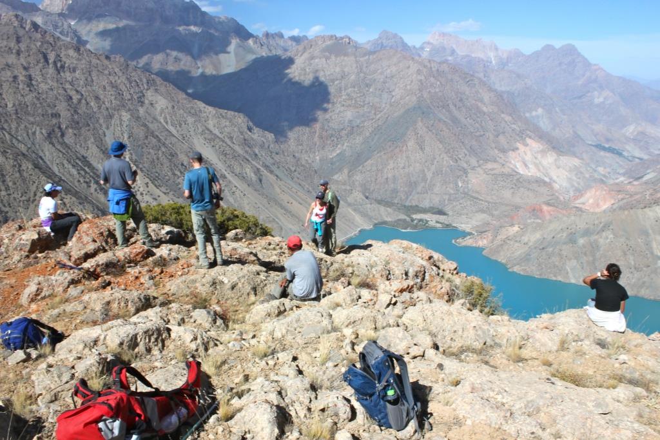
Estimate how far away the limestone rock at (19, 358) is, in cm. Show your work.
Edge pixels: (6, 360), (28, 354)
Real size ~ 26.8 cm
Apparent size = sqrt((28 - 6)**2 + (360 - 354)**2) = 23 px
Focal length ~ 420 px
Depth = focal length * real size / apparent size = 420 * 26.8 / 23 = 489.4 cm
